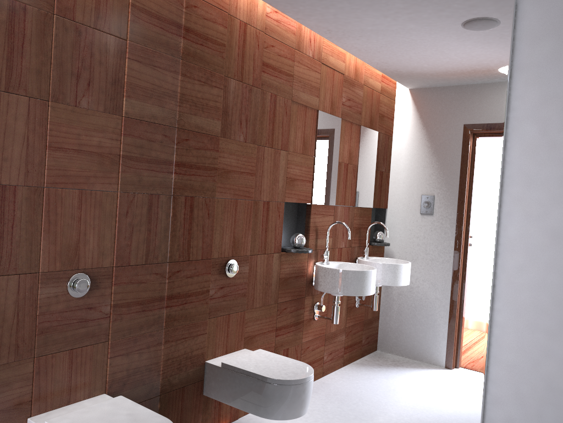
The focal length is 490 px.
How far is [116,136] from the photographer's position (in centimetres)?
204

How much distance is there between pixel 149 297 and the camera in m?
2.23

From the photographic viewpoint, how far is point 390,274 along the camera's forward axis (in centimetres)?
166

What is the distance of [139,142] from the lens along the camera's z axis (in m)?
2.13

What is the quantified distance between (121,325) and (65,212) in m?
0.56

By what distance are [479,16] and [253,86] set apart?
90 cm

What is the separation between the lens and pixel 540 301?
1407 mm

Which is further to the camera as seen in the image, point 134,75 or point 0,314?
point 134,75

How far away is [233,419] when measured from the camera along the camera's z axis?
2.05 metres

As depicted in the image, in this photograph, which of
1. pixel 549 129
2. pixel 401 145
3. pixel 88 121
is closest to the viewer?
pixel 549 129

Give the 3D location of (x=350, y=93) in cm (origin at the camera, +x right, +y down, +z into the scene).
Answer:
(25, -42, 176)

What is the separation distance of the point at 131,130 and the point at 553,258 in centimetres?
165

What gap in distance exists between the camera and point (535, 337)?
1.41 m

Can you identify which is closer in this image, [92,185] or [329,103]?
[329,103]

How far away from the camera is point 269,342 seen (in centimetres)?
195

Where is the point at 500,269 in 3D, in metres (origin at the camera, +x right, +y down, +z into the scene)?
(0.66, 0.17, 1.47)

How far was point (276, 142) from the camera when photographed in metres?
1.95

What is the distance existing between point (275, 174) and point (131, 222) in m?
0.68

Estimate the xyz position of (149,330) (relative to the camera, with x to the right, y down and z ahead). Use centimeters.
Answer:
(-61, 55, 224)

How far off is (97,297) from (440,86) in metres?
1.55

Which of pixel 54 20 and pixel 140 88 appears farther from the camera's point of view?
pixel 140 88

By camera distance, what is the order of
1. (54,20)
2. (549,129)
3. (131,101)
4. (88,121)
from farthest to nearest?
(131,101), (88,121), (54,20), (549,129)

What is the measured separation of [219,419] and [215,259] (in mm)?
688
